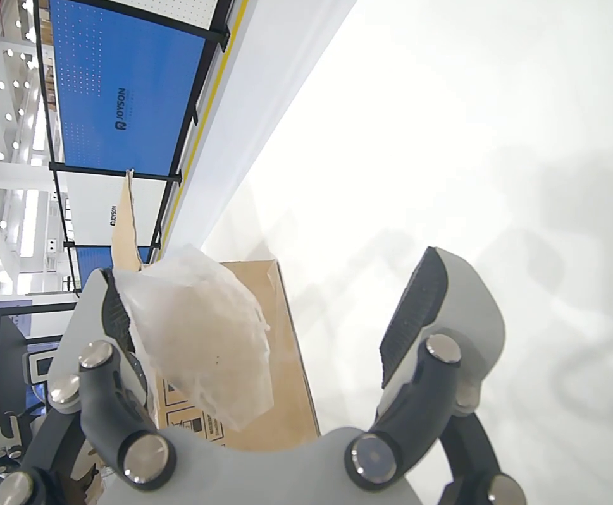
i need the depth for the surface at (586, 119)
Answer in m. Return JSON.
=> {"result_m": 0.14}
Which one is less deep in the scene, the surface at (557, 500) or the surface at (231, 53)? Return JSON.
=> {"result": "surface at (557, 500)"}
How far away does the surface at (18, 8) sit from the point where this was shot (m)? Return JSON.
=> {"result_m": 4.37}
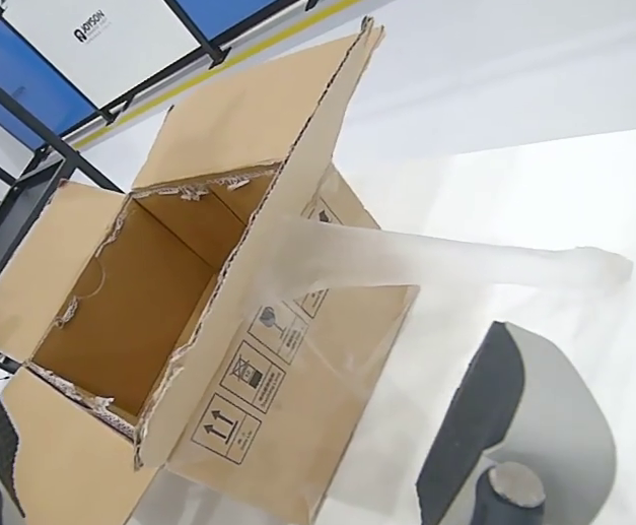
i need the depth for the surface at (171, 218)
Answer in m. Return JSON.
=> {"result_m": 0.56}
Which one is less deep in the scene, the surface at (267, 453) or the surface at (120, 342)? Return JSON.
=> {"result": "surface at (267, 453)"}
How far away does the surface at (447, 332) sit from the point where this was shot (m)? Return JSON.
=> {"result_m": 0.40}
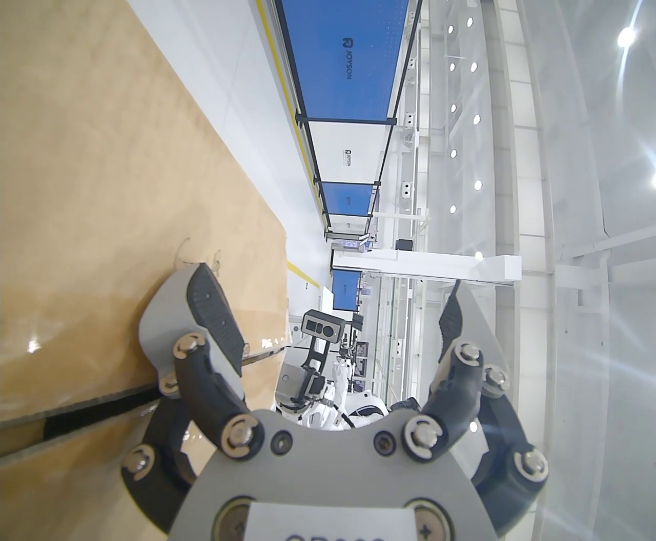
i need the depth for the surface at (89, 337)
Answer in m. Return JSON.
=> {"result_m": 0.06}
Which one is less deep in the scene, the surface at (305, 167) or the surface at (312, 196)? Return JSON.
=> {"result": "surface at (305, 167)"}
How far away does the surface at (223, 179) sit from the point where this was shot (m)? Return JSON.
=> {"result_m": 0.13}
